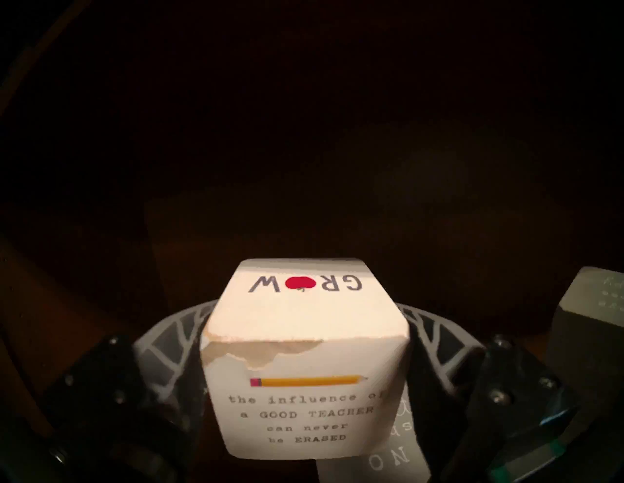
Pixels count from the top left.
### Estimate, in the real 3D scene, the distance from the BEACH cube located at (x=388, y=462) to the GROW cube located at (x=303, y=357).
a: 10.6 in b: 3.5 in c: 2.0 in d: 6.1 in
b

### Need depth of the surface at (x=509, y=139) from the camera.
a: 10.2 in b: 22.5 in c: 15.1 in d: 6.9 in
a

### checking depth order, the BEACH cube located at (x=388, y=462) or the GROW cube located at (x=303, y=357) nearer the camera?
a: the BEACH cube b: the GROW cube
b

### Which is nearer in depth, the surface at (x=351, y=21) or the surface at (x=466, y=342)?
a: the surface at (x=466, y=342) b: the surface at (x=351, y=21)
a

### Give the depth of the surface at (x=398, y=160) relative to the camera.
a: 24.1 in b: 11.6 in
b

